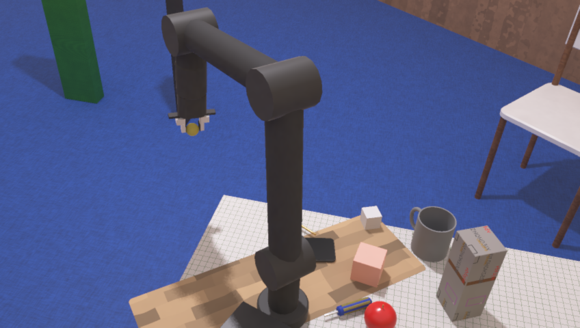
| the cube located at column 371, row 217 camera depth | 135 cm |
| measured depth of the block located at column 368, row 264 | 119 cm |
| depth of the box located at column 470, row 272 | 106 cm |
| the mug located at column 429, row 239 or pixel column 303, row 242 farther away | The mug located at column 429, row 239 |
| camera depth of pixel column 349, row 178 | 251 cm |
